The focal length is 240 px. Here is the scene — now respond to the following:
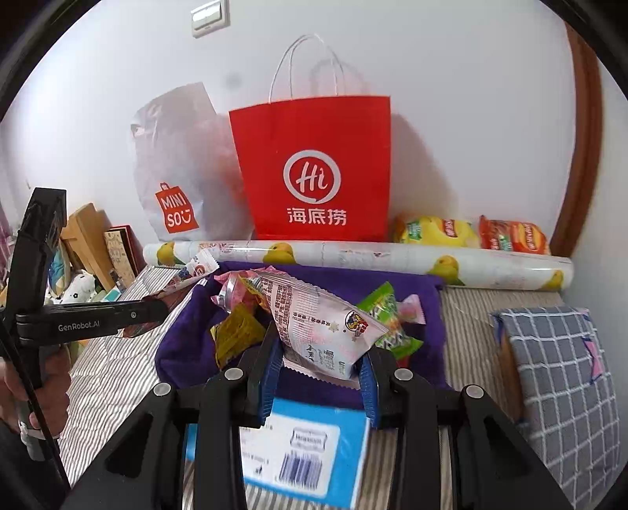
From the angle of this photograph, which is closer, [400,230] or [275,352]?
[275,352]

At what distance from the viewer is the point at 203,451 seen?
4.3 centimetres

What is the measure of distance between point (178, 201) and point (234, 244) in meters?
0.138

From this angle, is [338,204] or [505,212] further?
[505,212]

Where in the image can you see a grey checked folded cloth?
(561, 373)

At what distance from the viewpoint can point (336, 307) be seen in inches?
3.61

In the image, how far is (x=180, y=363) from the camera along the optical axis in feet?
0.786

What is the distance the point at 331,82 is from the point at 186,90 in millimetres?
246

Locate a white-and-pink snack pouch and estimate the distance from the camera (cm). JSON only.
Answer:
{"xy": [314, 318], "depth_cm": 9.2}

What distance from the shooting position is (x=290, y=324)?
3.79 inches

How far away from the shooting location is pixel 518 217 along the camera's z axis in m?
0.399

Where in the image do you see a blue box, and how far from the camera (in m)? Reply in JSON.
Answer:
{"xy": [298, 447], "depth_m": 0.151}

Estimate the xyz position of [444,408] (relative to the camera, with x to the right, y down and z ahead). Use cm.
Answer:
(4.1, 4.7, 6.2)

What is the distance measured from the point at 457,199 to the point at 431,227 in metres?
0.108

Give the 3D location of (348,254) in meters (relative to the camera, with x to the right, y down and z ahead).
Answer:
(0.042, -0.018, 0.344)

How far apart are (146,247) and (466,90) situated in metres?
0.704

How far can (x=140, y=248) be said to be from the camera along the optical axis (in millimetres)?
687

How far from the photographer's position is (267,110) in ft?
0.904

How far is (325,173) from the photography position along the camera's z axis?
1.055 feet
